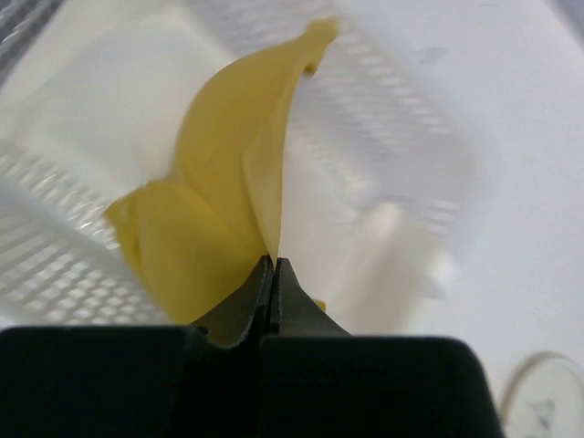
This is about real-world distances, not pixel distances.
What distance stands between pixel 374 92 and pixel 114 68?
0.715 feet

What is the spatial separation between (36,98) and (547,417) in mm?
598

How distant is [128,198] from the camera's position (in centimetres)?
25.8

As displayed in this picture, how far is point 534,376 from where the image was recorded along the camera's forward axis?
0.41 metres

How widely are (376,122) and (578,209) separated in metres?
0.29

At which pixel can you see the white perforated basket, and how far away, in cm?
[56, 265], 25.9 cm

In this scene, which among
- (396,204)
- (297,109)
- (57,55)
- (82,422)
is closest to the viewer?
(82,422)

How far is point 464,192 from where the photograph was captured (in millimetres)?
371

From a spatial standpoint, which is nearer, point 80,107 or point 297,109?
point 80,107

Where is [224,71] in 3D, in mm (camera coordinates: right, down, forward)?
(-49, -111, 264)

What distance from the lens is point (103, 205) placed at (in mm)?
260

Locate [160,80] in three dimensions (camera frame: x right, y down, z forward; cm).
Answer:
(-9.3, -10.1, 25.4)

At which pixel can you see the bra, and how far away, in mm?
(213, 204), 226 mm

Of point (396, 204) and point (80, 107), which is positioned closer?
point (80, 107)

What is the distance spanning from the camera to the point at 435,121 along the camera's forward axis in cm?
35.6

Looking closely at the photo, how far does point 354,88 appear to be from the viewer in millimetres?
321

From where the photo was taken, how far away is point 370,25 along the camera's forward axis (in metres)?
0.33

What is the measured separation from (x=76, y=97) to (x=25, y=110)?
0.03 m

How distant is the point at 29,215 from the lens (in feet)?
0.82
